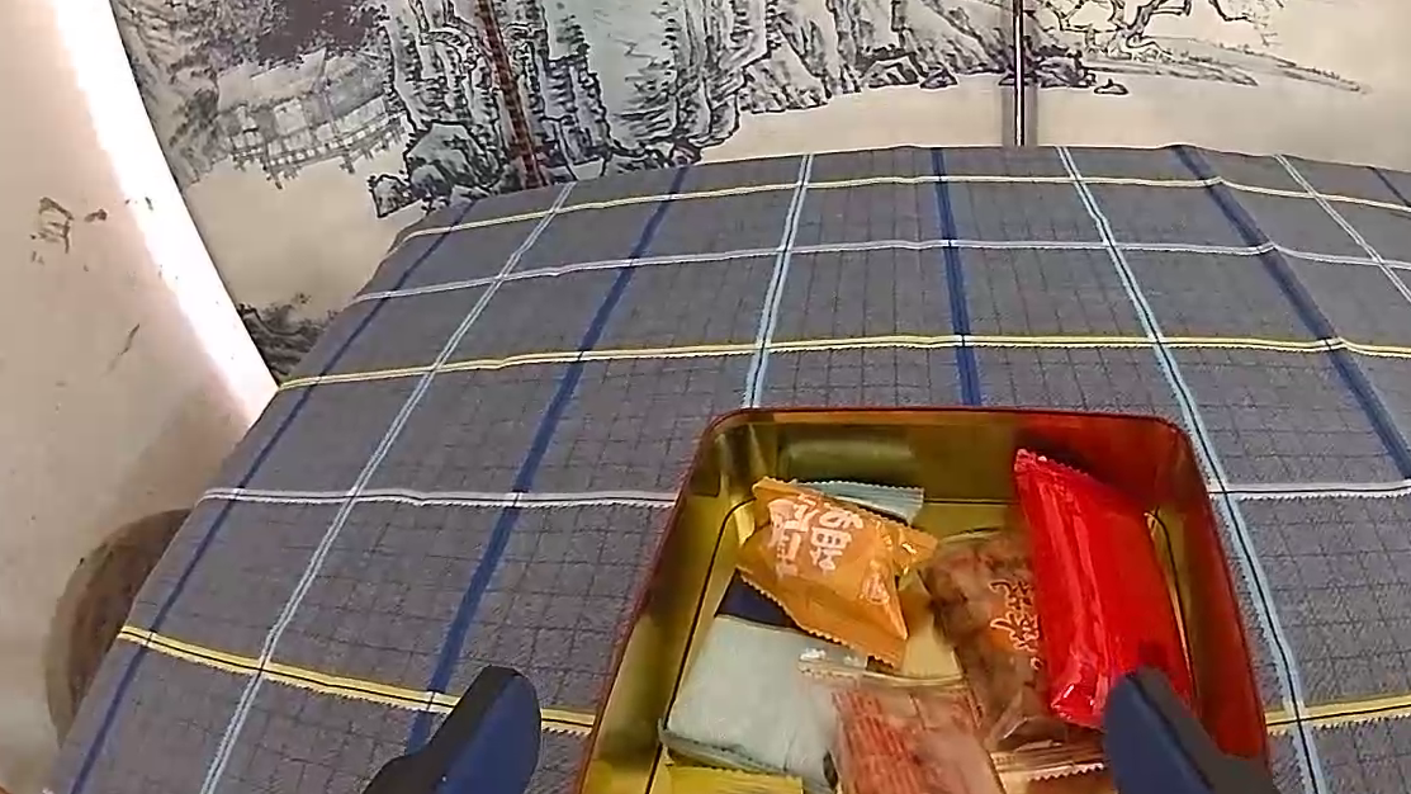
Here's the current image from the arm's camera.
How far away does the orange packet @ (829, 561) sit from the point where this was shot? Answer: 23.3 cm
Give your best guess for how wide the orange packet @ (829, 561) is. Answer: 5.3 cm
